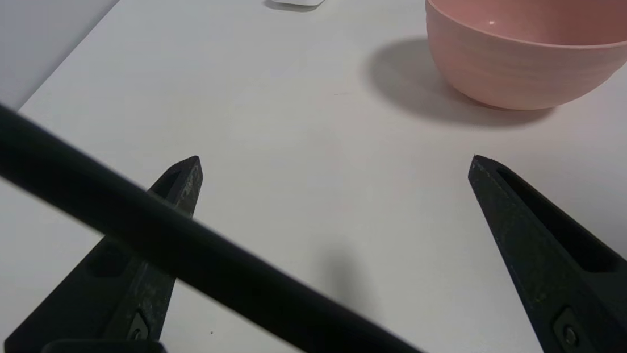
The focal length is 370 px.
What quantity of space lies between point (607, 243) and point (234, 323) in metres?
0.205

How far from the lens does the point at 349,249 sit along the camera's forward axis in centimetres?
20.5

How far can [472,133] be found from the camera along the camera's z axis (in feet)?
0.893

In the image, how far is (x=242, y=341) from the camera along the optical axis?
0.170m

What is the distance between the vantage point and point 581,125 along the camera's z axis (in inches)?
10.82

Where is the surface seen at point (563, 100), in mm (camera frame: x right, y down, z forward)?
(170, -52, 250)

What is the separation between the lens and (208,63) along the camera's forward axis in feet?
1.168

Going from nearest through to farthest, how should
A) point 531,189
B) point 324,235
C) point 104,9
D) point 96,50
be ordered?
point 531,189, point 324,235, point 96,50, point 104,9

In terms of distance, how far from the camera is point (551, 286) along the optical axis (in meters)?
0.082

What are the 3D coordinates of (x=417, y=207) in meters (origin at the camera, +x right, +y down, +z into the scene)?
(0.063, 0.019, 0.225)

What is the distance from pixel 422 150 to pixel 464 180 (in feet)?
0.119

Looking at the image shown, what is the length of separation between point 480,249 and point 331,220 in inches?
3.30

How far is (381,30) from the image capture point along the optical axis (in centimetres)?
39.6

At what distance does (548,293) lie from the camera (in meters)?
0.083

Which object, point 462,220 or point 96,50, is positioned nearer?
point 462,220

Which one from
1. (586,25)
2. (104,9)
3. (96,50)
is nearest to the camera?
(586,25)

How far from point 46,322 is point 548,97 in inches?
11.18

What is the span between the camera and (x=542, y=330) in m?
0.086

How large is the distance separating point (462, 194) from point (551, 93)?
0.300 feet

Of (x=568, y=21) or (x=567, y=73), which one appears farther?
(x=568, y=21)

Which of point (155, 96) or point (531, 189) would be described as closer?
point (531, 189)

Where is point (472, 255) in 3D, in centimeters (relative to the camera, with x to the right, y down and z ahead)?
(8.6, 4.3, 20.0)
